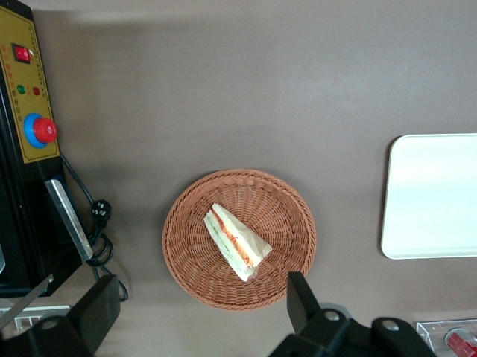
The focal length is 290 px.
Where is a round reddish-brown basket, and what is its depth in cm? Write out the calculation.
Position in the image: (193, 271)
Edge pixels: (187, 292), (290, 186)
Apparent span = √((290 − 187)² + (292 − 186)²) = 148 px
Physical span ≈ 29.1 cm
Distance from the camera = focal length × physical span ÷ apparent span = 290 × 29.1 ÷ 148 = 57.0 cm
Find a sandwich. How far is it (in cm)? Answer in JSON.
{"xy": [236, 242], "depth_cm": 50.5}
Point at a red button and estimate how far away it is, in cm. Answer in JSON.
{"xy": [45, 130], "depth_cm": 47.6}
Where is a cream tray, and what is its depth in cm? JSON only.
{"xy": [432, 197], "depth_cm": 59.2}
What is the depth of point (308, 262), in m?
0.558
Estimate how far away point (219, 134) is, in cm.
55.4
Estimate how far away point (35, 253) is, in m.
0.462
